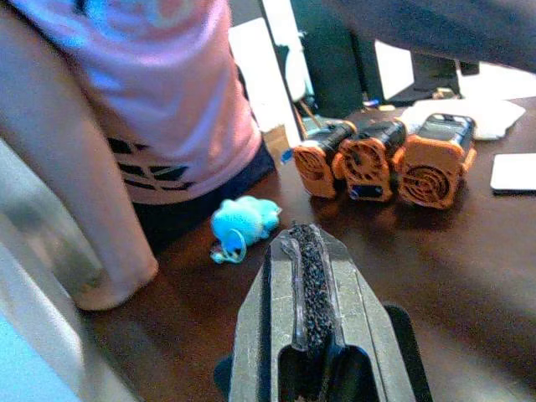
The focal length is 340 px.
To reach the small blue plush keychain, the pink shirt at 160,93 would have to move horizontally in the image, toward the right.
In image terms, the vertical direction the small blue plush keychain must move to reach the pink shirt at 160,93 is up.
